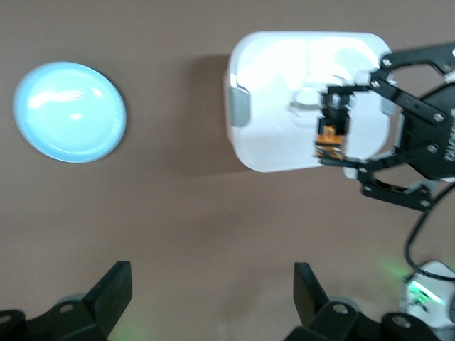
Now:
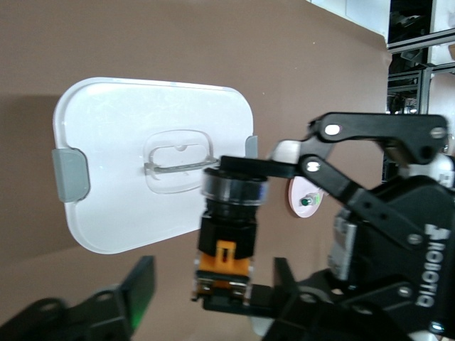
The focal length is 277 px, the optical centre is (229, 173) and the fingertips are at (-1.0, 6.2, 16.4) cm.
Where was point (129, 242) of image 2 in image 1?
[276, 164]
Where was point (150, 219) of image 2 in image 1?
[292, 148]
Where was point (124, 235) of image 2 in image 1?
[273, 158]
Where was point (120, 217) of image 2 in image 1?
[270, 143]
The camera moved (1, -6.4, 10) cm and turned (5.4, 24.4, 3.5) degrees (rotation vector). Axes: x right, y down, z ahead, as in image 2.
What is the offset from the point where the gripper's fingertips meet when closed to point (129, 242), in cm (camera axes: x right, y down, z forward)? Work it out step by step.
Match in image 1: (276, 164)
Lens distortion: small
Without the rotation = (276, 164) rotated by (-5.4, -24.4, -3.5) degrees = (156, 191)
Parallax in y = 191 - 242 = -51 px
Pixels from centre = 191 - 173 = 18 px
Depth = (focal length × move down - pixels from centre × move ahead) / parallax = (277 × (-6.4) - 18 × 10) / (-51) = (-1772.8 - 180) / (-51) = -1952.8 / (-51) = 38.3 cm
Right of the camera ≈ -14.0 cm
Down from the camera ≈ 9.6 cm
Offset = (right, down, depth) - fingertips = (-14.0, 9.6, 38.3) - (-1.0, 6.2, 16.4) = (-13.0, 3.4, 21.9) cm
Is that point where the fingertips would close? no
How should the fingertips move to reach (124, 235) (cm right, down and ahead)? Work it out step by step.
Match in image 1: (273, 158)
Lens distortion: small
Without the rotation = (273, 158) rotated by (-5.4, -24.4, -3.5) degrees = (153, 185)
Parallax in y = 185 - 235 = -50 px
Pixels from centre = 185 - 173 = 12 px
Depth = (focal length × move down - pixels from centre × move ahead) / parallax = (277 × (-6.4) - 12 × 10) / (-50) = (-1772.8 - 120) / (-50) = -1892.8 / (-50) = 37.9 cm
Right of the camera ≈ -14.5 cm
Down from the camera ≈ 8.5 cm
Offset = (right, down, depth) - fingertips = (-14.5, 8.5, 37.9) - (-1.0, 6.2, 16.4) = (-13.5, 2.3, 21.5) cm
Is that point where the fingertips would close? no
